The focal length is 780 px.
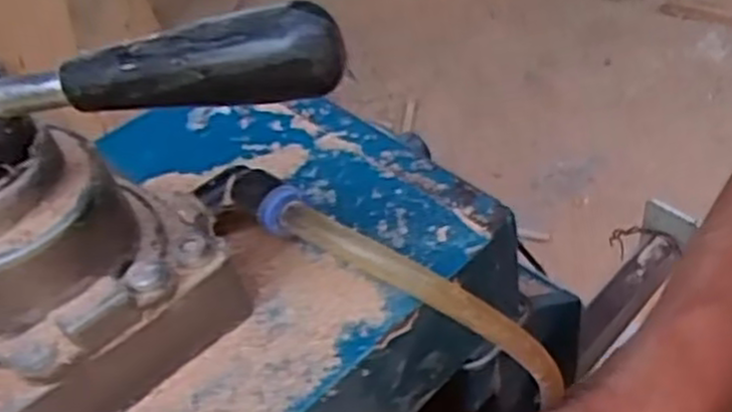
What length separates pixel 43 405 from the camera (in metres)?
0.185

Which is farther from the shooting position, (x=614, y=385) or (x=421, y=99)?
(x=421, y=99)

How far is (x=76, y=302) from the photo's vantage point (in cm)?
18.5

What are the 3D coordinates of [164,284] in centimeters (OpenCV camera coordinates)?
(-4.3, 1.8, 19.3)

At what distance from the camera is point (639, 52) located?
76.62 inches

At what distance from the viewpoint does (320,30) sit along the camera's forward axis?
5.94 inches

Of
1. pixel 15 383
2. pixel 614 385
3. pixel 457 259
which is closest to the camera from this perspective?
pixel 15 383

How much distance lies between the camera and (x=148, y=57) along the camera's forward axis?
156 mm

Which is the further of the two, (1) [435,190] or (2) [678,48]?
(2) [678,48]

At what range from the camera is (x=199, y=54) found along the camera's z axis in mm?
153

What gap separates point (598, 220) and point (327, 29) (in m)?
1.541

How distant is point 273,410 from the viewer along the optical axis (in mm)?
197

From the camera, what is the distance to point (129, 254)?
19.6 cm

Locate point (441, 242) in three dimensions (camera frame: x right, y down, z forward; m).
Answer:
(0.023, 0.011, 0.226)

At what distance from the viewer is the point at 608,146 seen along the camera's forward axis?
67.56 inches

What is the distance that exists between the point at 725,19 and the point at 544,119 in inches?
23.17

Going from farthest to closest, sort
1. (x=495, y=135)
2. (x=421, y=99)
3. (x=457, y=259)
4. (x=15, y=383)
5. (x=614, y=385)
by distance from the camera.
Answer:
1. (x=421, y=99)
2. (x=495, y=135)
3. (x=614, y=385)
4. (x=457, y=259)
5. (x=15, y=383)

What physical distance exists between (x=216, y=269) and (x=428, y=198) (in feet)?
0.219

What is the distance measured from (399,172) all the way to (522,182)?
156.7 centimetres

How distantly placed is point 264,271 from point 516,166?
1610mm

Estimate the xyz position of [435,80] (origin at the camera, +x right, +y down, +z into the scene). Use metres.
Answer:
(0.186, -0.318, 2.006)

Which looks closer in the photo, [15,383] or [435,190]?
[15,383]
